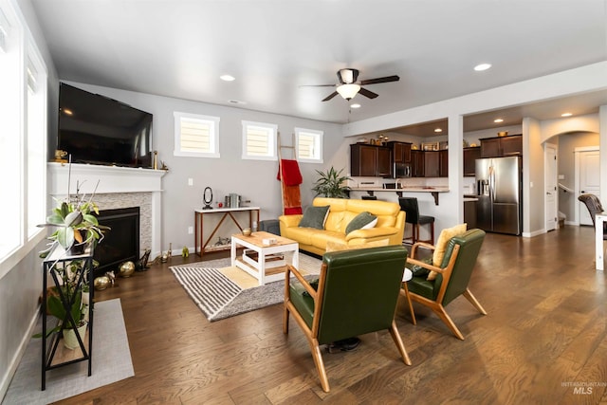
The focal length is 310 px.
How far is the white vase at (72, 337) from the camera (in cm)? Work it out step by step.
Edge pixels: (86, 322), (66, 348)
True size: about 21.8 cm
Size in pixels = sqrt((86 - 66)^2 + (348 - 322)^2) = 33 px
Depth = focal length * true size / size in pixels = 310 * 21.8 / 33 = 204.8 cm
